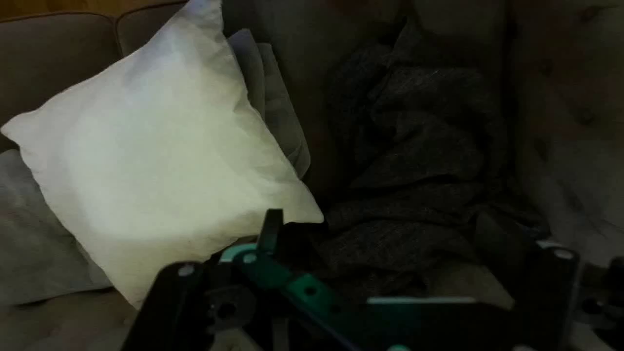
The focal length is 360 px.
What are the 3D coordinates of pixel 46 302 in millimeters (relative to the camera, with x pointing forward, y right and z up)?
(727, -543, -256)

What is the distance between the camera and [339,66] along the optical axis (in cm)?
73.0

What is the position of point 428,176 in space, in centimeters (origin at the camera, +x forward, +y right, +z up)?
(69.9, 22.5, 0.1)

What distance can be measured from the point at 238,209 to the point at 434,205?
37.8cm

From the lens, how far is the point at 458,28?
718 millimetres

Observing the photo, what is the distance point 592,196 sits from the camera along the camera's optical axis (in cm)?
61.2

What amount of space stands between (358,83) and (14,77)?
27.89 inches

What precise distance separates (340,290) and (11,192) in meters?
0.619

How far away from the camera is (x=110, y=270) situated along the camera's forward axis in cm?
61.5

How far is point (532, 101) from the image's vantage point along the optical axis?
27.57 inches

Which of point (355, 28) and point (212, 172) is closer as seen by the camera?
point (212, 172)

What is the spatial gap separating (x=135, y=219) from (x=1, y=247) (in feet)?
0.882

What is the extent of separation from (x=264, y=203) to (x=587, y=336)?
24.07 inches

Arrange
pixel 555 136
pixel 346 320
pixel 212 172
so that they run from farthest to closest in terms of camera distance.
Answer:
pixel 555 136 → pixel 212 172 → pixel 346 320

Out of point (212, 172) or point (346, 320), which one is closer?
point (346, 320)

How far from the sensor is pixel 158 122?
0.543 meters

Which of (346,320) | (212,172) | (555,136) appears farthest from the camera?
(555,136)

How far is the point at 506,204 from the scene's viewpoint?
73.9 cm

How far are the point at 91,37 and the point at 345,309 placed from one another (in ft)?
2.850

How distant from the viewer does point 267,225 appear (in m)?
0.140

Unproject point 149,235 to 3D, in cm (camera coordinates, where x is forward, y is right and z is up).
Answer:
(58.5, -26.8, -9.6)

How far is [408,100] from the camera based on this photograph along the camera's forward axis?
0.697 metres
